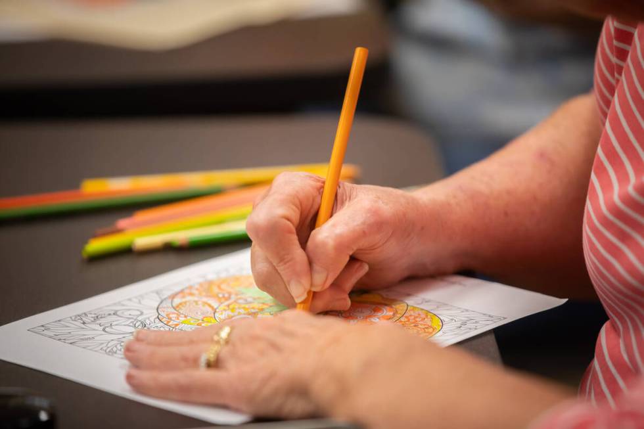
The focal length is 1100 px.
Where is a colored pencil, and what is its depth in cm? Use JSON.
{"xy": [198, 177], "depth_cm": 79.5}
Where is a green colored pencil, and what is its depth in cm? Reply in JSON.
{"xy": [210, 239], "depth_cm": 70.0}
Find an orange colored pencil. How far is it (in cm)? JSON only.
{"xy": [340, 146], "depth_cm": 60.7}
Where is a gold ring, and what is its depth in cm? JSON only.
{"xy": [215, 348], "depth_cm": 52.8}
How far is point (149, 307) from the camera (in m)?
0.611
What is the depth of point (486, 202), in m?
0.676
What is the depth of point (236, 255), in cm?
68.2
